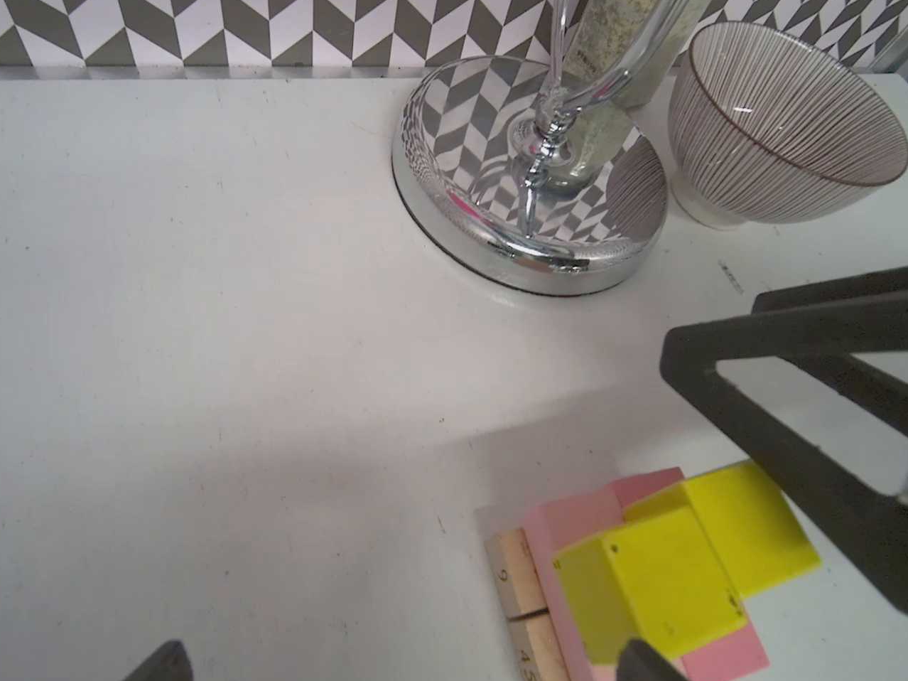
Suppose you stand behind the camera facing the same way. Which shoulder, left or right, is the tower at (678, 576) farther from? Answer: left
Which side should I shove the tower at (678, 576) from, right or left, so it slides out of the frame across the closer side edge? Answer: left
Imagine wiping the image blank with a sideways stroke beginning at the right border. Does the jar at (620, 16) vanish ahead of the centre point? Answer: yes
